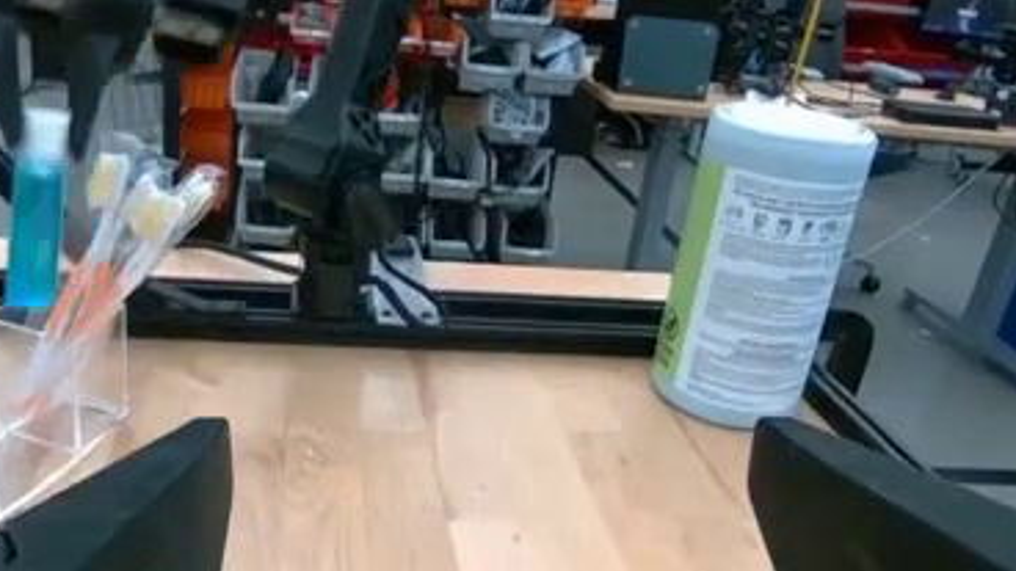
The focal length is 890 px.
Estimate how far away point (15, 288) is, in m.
0.400
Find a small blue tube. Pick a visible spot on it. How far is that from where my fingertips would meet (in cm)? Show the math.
Where the fingertips would meet: pixel (491, 450), depth ≈ 10.9 cm
Small blue tube: pixel (42, 161), depth ≈ 38.2 cm
Ahead = object depth − fingertip depth = 38.2 − 10.9 = 27.3 cm
Right of the fingertips ≈ -16.7 cm
Down from the fingertips ≈ -7.8 cm
Distance = √(ahead² + right² + down²) = √(27.3² + (-16.7)² + (-7.8)²) = 32.9 cm
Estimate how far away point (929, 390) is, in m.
2.570
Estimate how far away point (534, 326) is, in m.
0.719
